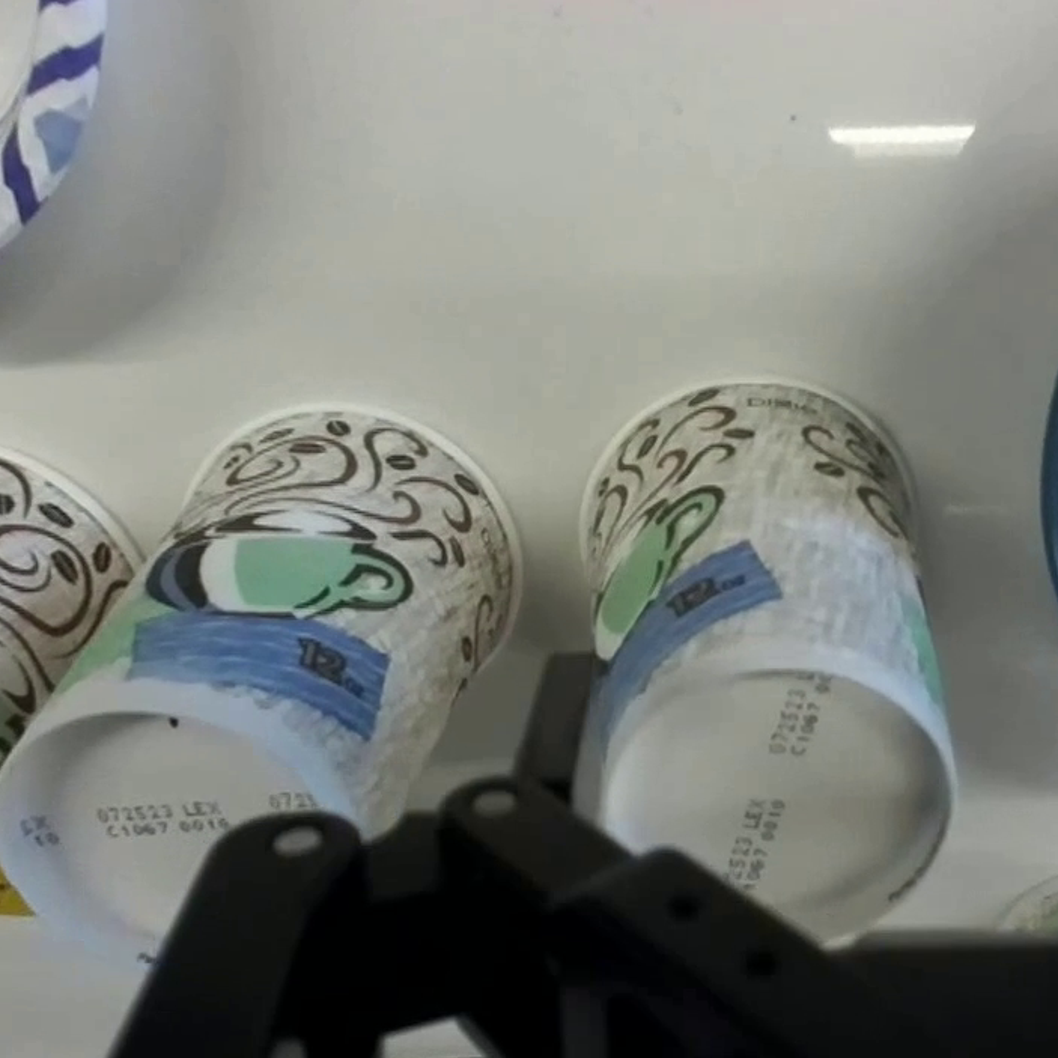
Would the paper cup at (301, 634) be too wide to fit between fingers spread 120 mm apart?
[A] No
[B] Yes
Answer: [A]
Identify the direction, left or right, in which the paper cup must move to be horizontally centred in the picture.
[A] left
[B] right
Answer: [B]
